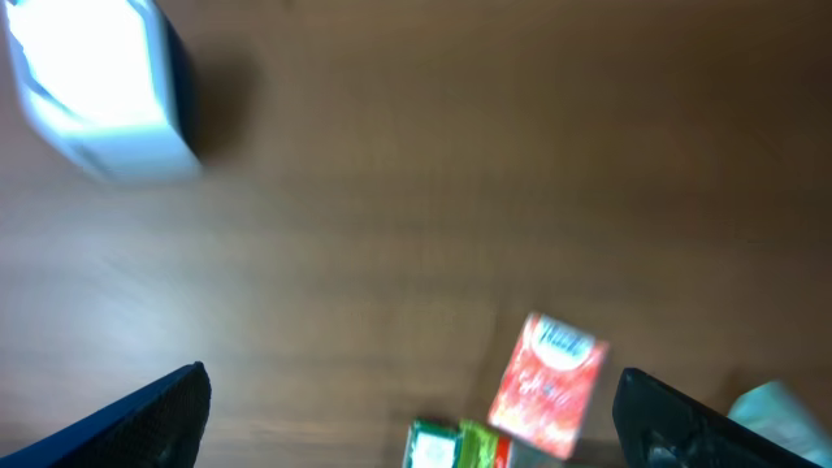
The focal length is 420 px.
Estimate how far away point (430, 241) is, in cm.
31.9
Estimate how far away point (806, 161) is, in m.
0.333
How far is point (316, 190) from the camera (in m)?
0.332
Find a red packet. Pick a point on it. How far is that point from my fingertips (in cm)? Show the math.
Where the fingertips would meet: pixel (411, 387), depth ≈ 9.5 cm
Red packet: pixel (541, 402), depth ≈ 25.8 cm
Ahead = object depth - fingertip depth = 25.8 - 9.5 = 16.3 cm
Right of the fingertips ≈ 8.0 cm
Down from the fingertips ≈ 6.9 cm
Total distance = sqrt(ahead^2 + right^2 + down^2) = sqrt(16.3^2 + 8.0^2 + 6.9^2) = 19.4 cm
